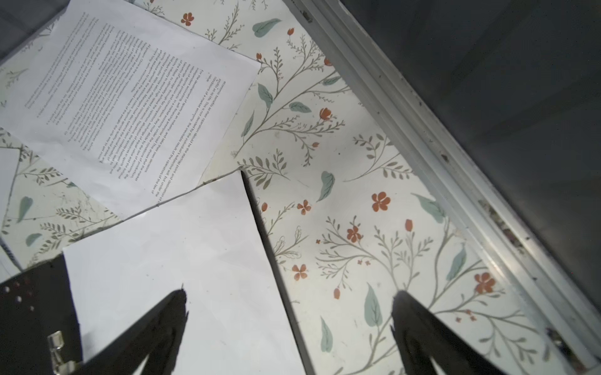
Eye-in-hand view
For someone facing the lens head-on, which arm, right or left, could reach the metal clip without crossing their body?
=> right
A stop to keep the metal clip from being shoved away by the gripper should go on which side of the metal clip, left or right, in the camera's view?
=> left
